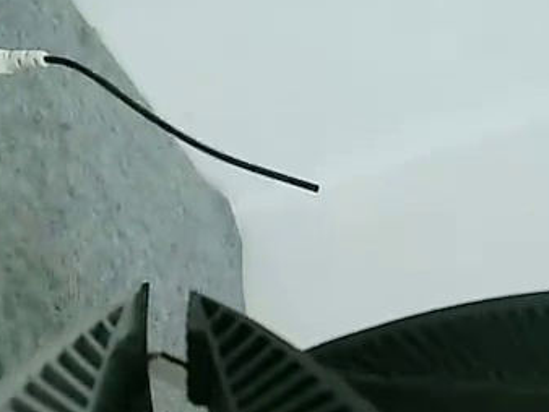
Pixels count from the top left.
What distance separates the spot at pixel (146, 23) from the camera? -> Approximately 485 millimetres.
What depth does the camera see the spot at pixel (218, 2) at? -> Roughly 482 millimetres.
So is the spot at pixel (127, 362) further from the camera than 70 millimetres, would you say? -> Yep.
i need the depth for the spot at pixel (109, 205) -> Around 372 millimetres.
